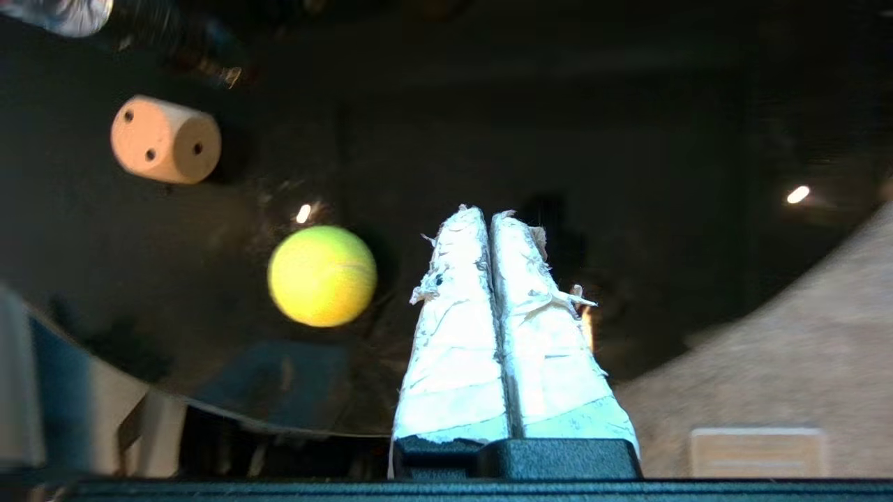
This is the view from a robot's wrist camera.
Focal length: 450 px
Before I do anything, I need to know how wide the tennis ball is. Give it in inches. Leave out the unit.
2.7
